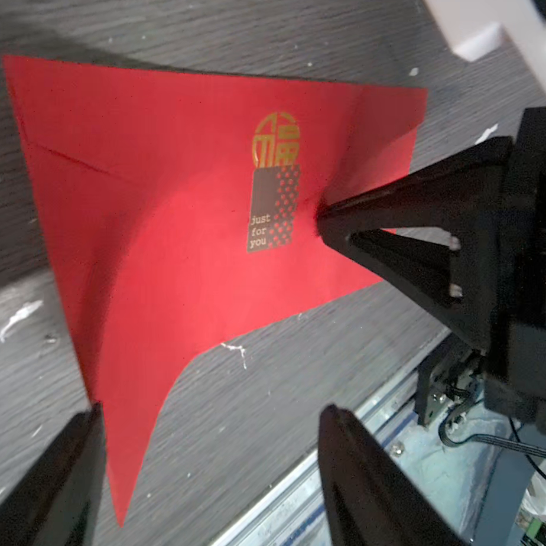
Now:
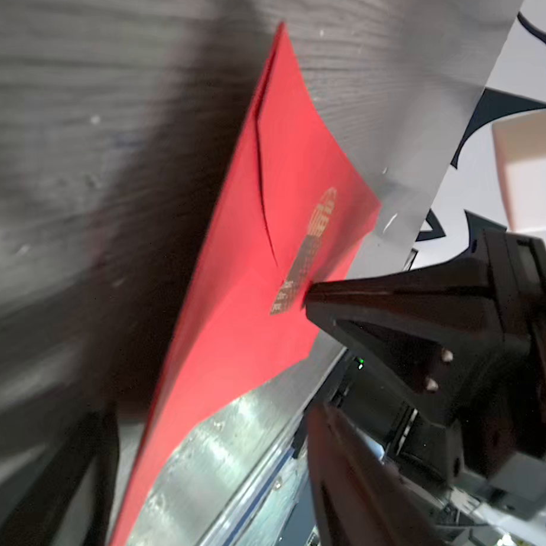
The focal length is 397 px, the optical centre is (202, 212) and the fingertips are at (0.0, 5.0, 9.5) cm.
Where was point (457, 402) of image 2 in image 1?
[494, 308]
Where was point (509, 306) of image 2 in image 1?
[522, 168]
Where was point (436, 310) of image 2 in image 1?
[433, 191]
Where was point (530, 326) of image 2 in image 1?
out of view
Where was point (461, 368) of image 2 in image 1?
[475, 256]
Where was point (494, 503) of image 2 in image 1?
[540, 427]
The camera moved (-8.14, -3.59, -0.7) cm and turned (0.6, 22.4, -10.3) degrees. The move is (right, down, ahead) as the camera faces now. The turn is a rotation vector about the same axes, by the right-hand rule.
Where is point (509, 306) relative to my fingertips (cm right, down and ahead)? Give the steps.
In image 1: (522, 168)
Lens distortion: small
With the camera's turn undone = (522, 168) rotated by (-0.6, -22.4, 10.3) degrees = (322, 215)
Parallax in x = 322 - 509 = -187 px
Pixels from centre = 322 - 202 = 120 px
Depth = (focal length × move right - pixels from centre × move ahead) / parallax = (397 × (-8.14) - 120 × (-0.7)) / (-187) = (-3231.58 - (-84)) / (-187) = -3147.58 / (-187) = 16.8 cm
Right of the camera ≈ 13.0 cm
Down from the camera ≈ 3.7 cm
Offset = (right, down, depth) - fingertips = (13.0, 3.7, 16.8) - (0.0, 5.0, 9.5) = (13.0, -1.3, 7.3) cm
Between the fingers? no
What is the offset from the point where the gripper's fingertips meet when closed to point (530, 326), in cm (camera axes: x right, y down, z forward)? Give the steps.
In image 1: out of view, so can't triangulate
Estimated depth ≈ 15.7 cm
Right of the camera ≈ 13.0 cm
Down from the camera ≈ 4.2 cm
Offset = (right, down, depth) - fingertips = (13.0, 4.2, 15.7) - (0.0, 5.0, 9.5) = (13.0, -0.8, 6.2) cm
Between the fingers? no
